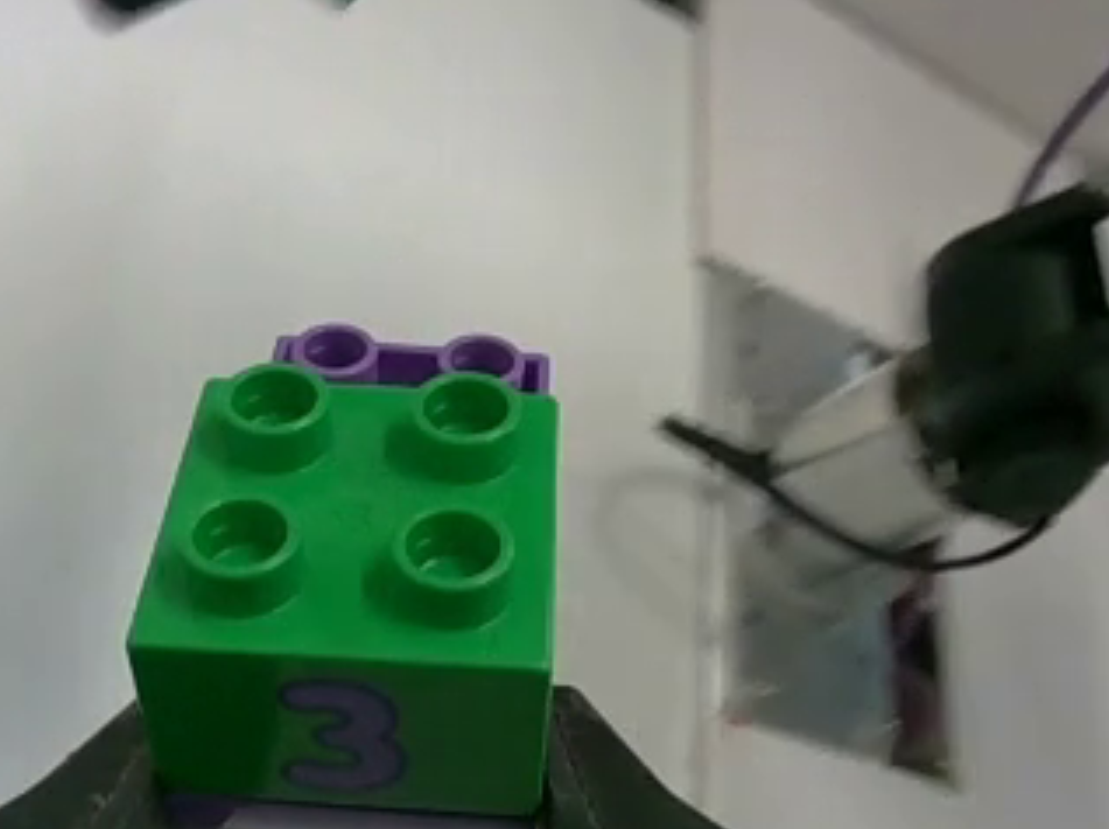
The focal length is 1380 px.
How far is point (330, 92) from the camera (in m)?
0.51
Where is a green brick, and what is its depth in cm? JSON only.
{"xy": [341, 638], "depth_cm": 10.2}
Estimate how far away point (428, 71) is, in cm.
53.8
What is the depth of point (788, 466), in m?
0.52
